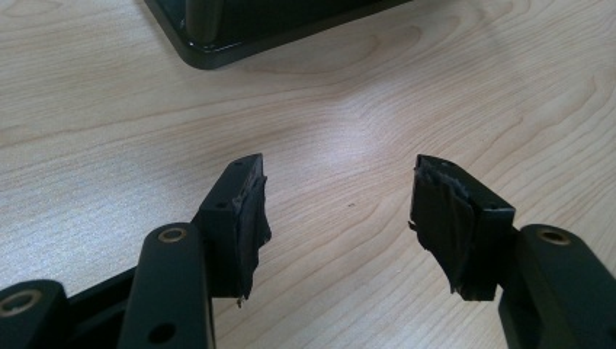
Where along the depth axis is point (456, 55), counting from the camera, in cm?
The depth is 23.6 centimetres.

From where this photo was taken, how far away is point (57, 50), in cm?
Looks like 13.7 centimetres.

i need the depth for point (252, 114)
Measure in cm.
It's about 16.0 centimetres away.

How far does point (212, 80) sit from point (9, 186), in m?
Around 0.092 metres, point to point.

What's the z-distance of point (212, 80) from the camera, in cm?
About 15.9 centimetres.

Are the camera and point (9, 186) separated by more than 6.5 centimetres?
Yes.

